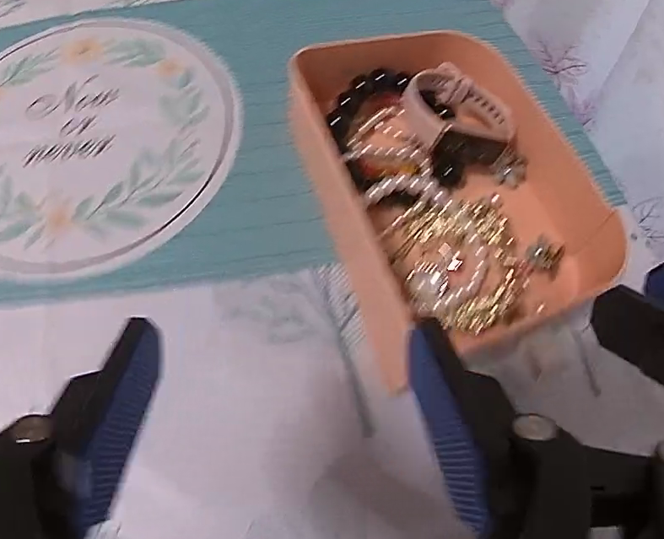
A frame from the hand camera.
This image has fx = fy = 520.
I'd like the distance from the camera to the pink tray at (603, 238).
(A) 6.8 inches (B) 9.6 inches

B

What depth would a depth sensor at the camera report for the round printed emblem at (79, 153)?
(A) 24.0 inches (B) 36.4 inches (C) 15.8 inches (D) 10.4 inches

D

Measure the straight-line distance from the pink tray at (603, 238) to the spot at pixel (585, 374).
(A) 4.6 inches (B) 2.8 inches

B

